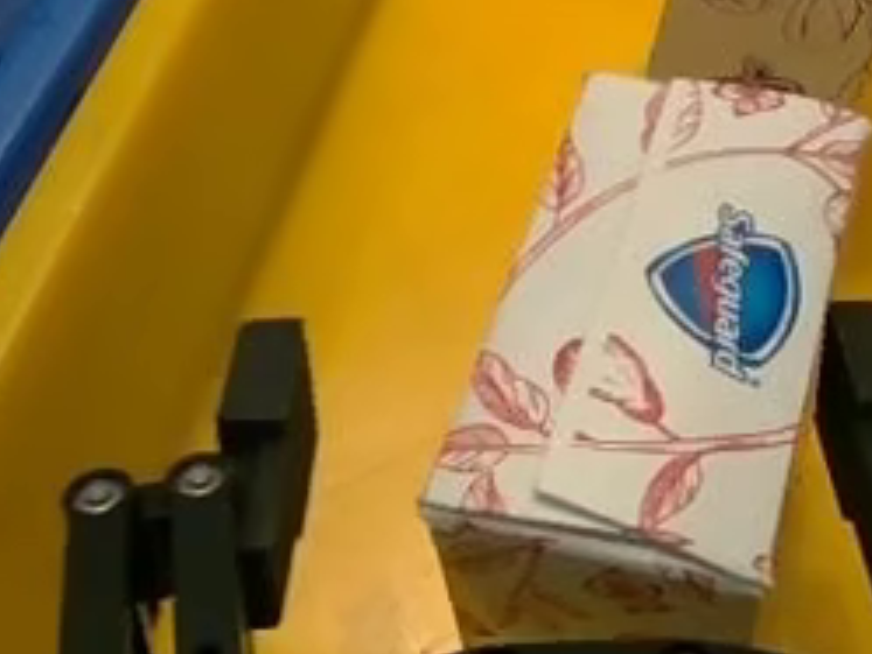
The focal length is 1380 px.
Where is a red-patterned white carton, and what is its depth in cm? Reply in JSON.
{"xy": [611, 480], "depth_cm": 13.6}
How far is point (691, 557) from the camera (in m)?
0.132
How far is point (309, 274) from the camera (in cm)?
27.0
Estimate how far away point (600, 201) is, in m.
0.160
